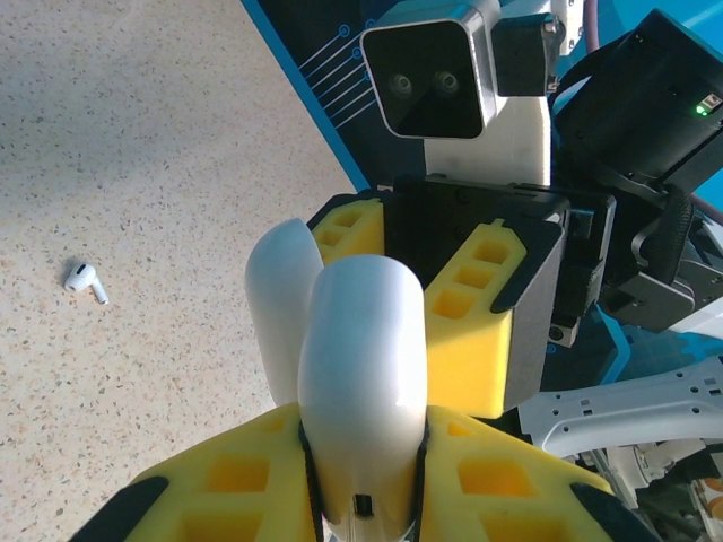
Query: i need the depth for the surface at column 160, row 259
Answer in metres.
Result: 0.365 m
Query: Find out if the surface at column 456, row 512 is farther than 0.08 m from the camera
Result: no
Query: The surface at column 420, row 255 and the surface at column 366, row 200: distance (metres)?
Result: 0.037 m
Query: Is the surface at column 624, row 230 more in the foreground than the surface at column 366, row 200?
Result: no
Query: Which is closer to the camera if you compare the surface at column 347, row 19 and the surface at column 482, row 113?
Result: the surface at column 482, row 113
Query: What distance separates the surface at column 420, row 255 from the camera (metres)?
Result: 0.192 m
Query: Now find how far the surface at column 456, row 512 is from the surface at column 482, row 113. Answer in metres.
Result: 0.128 m
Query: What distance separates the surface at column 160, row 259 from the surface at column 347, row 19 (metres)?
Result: 0.492 m
